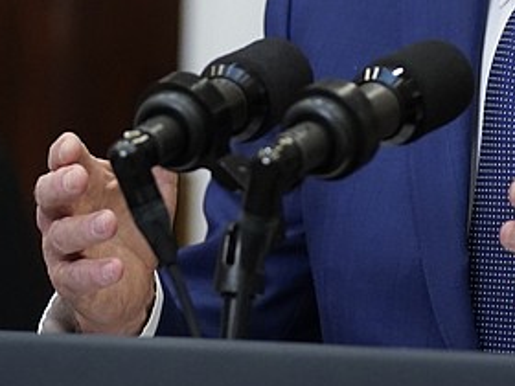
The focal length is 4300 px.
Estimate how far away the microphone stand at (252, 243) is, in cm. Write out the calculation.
Edges: (264, 148), (240, 339)
Actual span across the line of sight ≈ 12.9 cm
Span in the image = √((264 − 240)² + (339 − 148)²) = 193 px
Distance = focal length × actual span / span in the image = 4300 × 12.9 / 193 = 287.4 cm
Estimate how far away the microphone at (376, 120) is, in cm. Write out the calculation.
Edges: (257, 165), (469, 61)
Actual span across the line of sight ≈ 16.1 cm
Span in the image = √((469 − 257)² + (165 − 61)²) = 236 px
Distance = focal length × actual span / span in the image = 4300 × 16.1 / 236 = 293.3 cm
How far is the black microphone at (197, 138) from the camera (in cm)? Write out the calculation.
Edges: (291, 44), (131, 217)
Actual span across the line of sight ≈ 16.5 cm
Span in the image = √((291 − 131)² + (217 − 44)²) = 236 px
Distance = focal length × actual span / span in the image = 4300 × 16.5 / 236 = 300.6 cm
